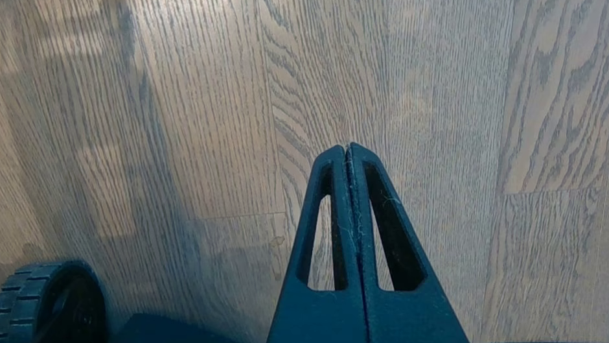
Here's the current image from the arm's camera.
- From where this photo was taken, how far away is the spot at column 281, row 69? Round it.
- 0.44 metres
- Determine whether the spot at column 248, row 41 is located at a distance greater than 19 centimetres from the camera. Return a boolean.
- true
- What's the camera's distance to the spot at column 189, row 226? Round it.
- 0.51 metres
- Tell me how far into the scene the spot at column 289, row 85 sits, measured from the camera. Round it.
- 0.44 metres
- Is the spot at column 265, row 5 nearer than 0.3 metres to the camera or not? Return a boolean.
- false
